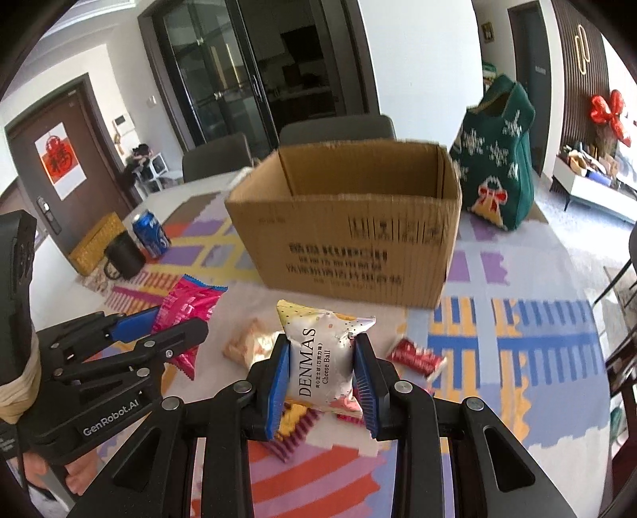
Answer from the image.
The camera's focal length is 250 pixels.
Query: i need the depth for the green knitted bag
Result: about 0.268m
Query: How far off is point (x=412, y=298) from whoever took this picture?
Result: about 0.261m
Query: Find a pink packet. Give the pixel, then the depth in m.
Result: (x=190, y=302), 0.147m
